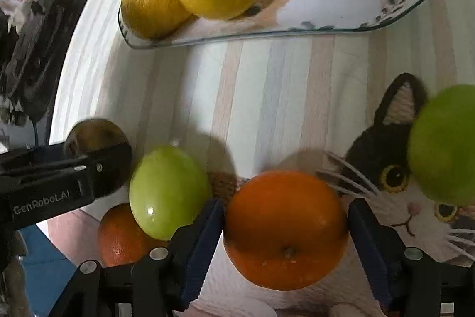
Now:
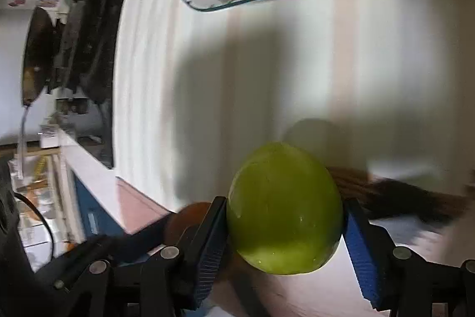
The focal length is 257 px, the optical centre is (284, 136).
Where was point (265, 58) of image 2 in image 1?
[175, 89]
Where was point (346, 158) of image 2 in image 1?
[222, 164]
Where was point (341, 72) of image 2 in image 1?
[223, 101]
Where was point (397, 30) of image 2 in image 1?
[265, 71]
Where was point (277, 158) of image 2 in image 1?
[168, 154]
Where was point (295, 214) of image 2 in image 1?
[175, 190]
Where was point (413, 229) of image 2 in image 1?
hidden
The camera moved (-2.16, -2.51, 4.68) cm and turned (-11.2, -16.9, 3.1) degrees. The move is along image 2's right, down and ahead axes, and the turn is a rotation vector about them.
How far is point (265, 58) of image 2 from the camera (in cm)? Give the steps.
Same point in image 1: (175, 89)
Lens distortion: too large to triangulate
Depth ≈ 14.7 cm
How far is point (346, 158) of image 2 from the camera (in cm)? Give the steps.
Same point in image 1: (222, 164)
Lens distortion: small
With the camera's turn undone = (222, 164) rotated by (11.2, 16.9, -3.1) degrees = (299, 114)
Parallax in x = 299 - 346 = -47 px
Pixels from centre = 299 - 284 = 15 px
Depth = (focal length × move right - pixels from centre × move ahead) / parallax = (257 × (-2.16) - 15 × 4.68) / (-47) = (-555.12 - 70.2) / (-47) = -625.32 / (-47) = 13.3 cm
